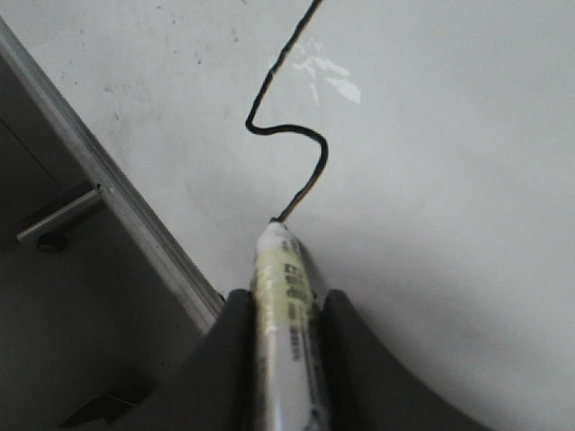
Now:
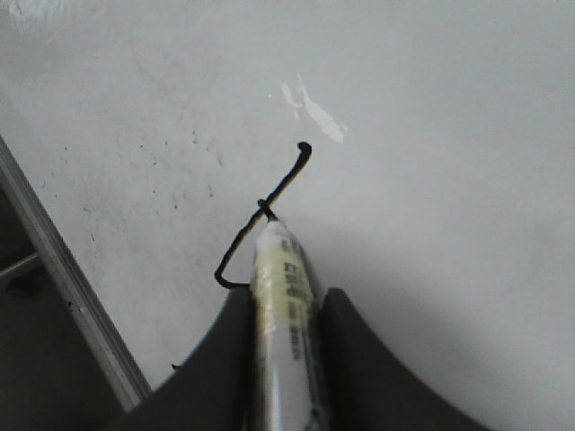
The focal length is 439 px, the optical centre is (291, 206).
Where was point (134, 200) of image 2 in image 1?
[156, 67]
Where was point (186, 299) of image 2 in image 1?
[217, 157]
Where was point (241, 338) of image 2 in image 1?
on the gripper
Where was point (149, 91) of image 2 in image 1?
out of view
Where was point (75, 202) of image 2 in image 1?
[96, 84]
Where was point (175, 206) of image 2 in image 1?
[199, 63]
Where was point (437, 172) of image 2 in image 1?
out of view
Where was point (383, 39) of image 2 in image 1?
out of view
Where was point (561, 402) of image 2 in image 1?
out of view
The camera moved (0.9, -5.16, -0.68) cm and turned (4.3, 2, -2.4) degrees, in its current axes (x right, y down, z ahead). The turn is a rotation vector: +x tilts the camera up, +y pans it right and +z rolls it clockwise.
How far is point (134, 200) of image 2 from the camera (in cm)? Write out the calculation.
Match in image 1: (156, 67)
Lens distortion: small
With the camera's turn undone = (156, 67) rotated by (-4.3, -2, 2.4) degrees = (147, 95)
Shift in y = 95 - 200 = -105 px
Pixels from centre = 95 - 206 = -111 px
Depth = (focal length * move down - pixels from centre * move ahead) / shift = (439 * (-5.16) - (-111) * (-0.68)) / (-105) = (-2265.24 - 75.48) / (-105) = -2340.72 / (-105) = 22.3 cm
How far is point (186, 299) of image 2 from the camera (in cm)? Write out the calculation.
Match in image 1: (217, 157)
Lens distortion: small
With the camera's turn undone = (217, 157) rotated by (-4.3, -2, 2.4) degrees = (203, 187)
Shift in y = 187 - 299 = -112 px
Pixels from centre = 187 - 206 = -19 px
Depth = (focal length * move down - pixels from centre * move ahead) / shift = (439 * (-5.16) - (-19) * (-0.68)) / (-112) = (-2265.24 - 12.92) / (-112) = -2278.16 / (-112) = 20.3 cm
